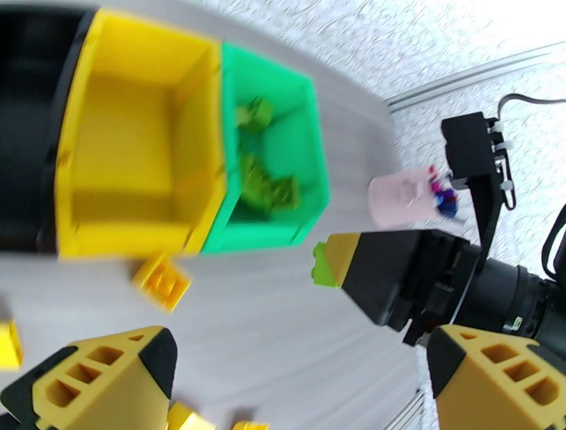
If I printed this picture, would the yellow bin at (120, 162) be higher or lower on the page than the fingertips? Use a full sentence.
In the picture, the yellow bin at (120, 162) appears higher than the fingertips.
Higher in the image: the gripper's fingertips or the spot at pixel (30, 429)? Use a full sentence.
In the image, the gripper's fingertips appear higher than the spot at pixel (30, 429).
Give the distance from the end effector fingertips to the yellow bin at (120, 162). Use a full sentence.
The gap between the jaw tips and the yellow bin at (120, 162) is about 21.8 centimetres.
